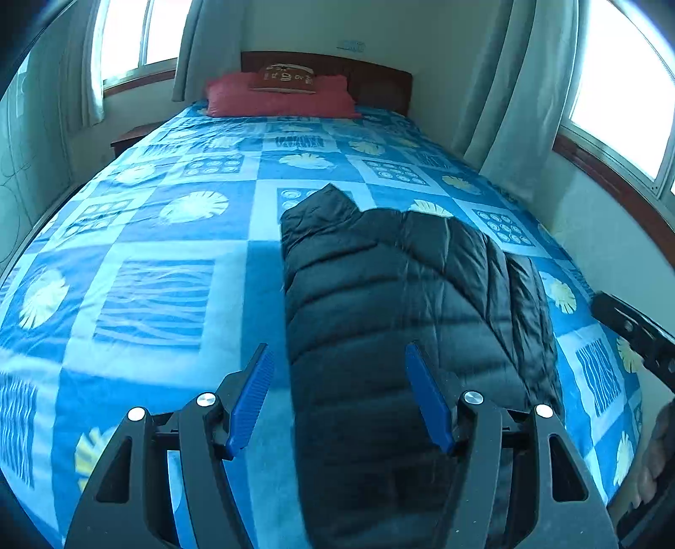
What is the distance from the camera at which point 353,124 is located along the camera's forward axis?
3.420ft

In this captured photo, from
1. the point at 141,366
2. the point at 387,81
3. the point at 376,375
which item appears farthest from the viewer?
the point at 387,81

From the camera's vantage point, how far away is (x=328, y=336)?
7.24 inches

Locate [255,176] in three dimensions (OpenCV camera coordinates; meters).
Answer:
(-0.189, -0.237, 0.522)

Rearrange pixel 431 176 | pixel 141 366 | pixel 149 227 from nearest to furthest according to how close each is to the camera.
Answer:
pixel 141 366
pixel 149 227
pixel 431 176

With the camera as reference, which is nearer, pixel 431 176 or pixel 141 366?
pixel 141 366

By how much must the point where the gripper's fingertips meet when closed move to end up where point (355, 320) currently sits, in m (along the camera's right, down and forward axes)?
(0.011, -0.007, 0.054)

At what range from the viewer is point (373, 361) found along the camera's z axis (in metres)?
0.164

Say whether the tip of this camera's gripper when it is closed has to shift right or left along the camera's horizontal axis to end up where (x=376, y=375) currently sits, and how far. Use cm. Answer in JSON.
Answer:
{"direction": "right", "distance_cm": 2.4}

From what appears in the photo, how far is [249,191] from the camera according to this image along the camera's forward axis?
18.63 inches

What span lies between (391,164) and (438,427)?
0.772 meters

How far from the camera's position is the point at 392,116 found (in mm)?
1315

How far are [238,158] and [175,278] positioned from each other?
1.436ft

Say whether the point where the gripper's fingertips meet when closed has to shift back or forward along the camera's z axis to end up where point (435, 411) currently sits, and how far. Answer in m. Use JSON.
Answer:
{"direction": "back", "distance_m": 0.056}

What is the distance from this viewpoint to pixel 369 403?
14.9cm

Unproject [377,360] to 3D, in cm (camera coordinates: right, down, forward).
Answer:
(2.4, 5.1, 16.4)

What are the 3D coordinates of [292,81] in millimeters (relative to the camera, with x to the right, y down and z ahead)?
(-239, -1016, 1000)

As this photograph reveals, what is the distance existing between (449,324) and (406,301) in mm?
36

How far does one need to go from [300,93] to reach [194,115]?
0.558m

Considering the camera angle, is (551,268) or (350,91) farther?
(350,91)

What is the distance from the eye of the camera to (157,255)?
0.311 meters

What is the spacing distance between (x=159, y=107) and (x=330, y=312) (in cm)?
193.0

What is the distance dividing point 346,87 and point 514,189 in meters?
1.104

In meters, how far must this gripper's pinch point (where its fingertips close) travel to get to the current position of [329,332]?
0.056

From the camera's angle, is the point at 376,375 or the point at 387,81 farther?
the point at 387,81

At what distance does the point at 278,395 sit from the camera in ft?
0.749

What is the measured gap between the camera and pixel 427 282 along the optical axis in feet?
0.635
